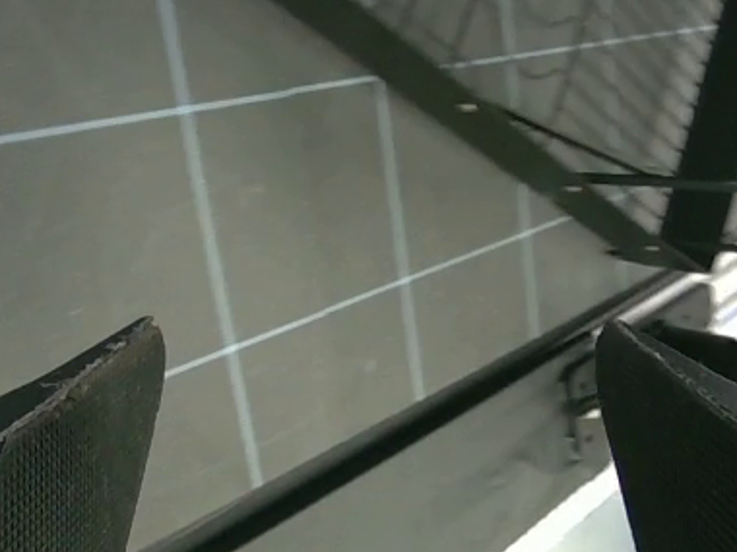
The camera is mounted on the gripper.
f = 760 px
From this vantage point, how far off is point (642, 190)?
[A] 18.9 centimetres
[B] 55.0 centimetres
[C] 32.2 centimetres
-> [B]
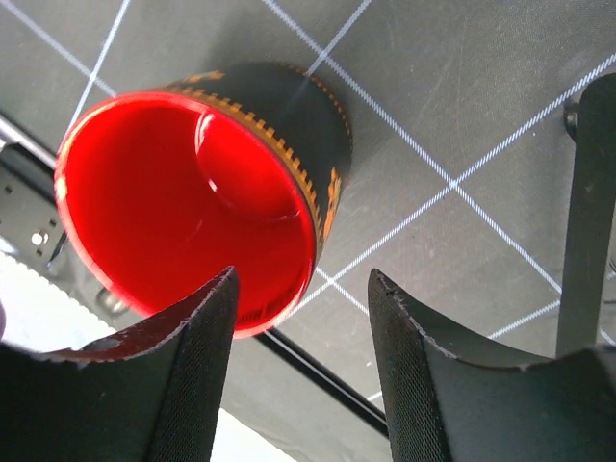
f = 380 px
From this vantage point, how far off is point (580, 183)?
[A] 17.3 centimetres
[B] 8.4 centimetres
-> [A]
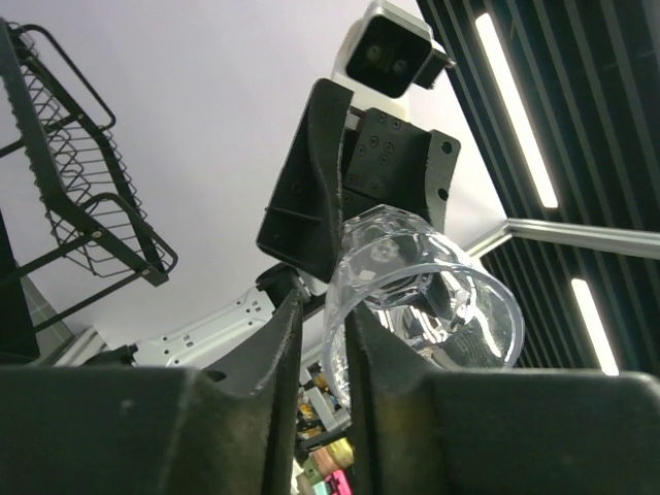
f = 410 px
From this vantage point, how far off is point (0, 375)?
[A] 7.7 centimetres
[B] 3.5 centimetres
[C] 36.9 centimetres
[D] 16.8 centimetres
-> [B]
